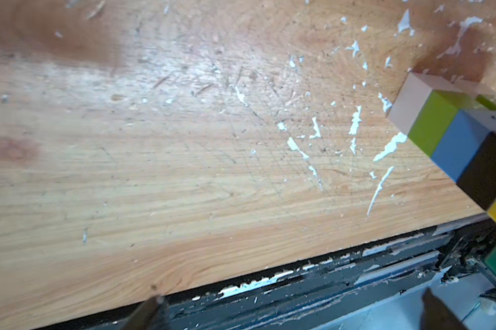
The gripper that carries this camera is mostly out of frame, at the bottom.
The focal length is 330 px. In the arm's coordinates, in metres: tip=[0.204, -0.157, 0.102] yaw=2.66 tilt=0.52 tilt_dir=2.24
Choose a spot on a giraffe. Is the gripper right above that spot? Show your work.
Giraffe: at (477, 154)
Where the gripper would land: (203, 129)
Gap right in the image ~ 0.115 m
Gap up in the image ~ -0.012 m
Image right, in the arm's axes = (cos(yaw), sin(yaw)) = (cos(2.66), sin(2.66)) = (-0.886, 0.463)
Image up, in the arm's axes = (-sin(yaw), cos(yaw)) = (-0.463, -0.886)
Move = gap right * image right + gap up * image up = 0.115 * (-0.886, 0.463) + (-0.012) * (-0.463, -0.886) = (-0.096, 0.064) m
Target = tip + move = (0.204, -0.157) + (-0.096, 0.064) = (0.108, -0.093) m
Distance to move = sqrt((-0.096)**2 + 0.064**2) = 0.115 m
Lined up (within 0.02 m)? 0.115 >= 0.02, so no
